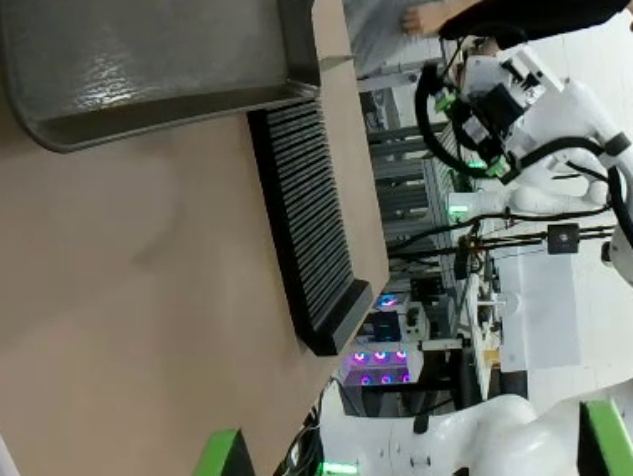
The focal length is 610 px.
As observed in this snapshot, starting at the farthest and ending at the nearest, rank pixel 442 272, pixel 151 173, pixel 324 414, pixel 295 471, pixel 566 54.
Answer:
pixel 566 54
pixel 442 272
pixel 324 414
pixel 295 471
pixel 151 173

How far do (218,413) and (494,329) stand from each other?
2.32m

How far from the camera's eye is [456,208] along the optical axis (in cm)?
254.4

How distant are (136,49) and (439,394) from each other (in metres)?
3.31

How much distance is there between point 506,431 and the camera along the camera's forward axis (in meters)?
0.93

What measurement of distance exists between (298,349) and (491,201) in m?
2.08

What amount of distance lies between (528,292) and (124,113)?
2464mm

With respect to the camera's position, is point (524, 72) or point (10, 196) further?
point (524, 72)

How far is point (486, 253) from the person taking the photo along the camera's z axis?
269.9 centimetres

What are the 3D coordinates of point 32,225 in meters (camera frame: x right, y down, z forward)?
(-0.190, -0.009, 0.377)

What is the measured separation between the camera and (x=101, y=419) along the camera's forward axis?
414mm

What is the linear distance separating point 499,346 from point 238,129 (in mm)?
2314

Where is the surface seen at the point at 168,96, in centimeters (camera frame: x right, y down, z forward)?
(-11.1, -10.4, 43.5)

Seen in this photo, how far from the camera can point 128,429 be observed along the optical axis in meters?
0.44

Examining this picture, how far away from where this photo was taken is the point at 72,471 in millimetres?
378

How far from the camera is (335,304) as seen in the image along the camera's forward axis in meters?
0.81

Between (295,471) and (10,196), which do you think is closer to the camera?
(10,196)

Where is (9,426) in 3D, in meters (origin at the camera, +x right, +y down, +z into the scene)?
(-0.195, 0.114, 0.334)

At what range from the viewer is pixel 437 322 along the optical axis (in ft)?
9.41

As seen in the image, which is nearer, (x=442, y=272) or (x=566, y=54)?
(x=442, y=272)

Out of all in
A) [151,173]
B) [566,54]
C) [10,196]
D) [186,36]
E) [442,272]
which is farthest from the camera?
[566,54]

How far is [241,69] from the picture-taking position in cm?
53.7

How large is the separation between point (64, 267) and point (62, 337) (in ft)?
0.16
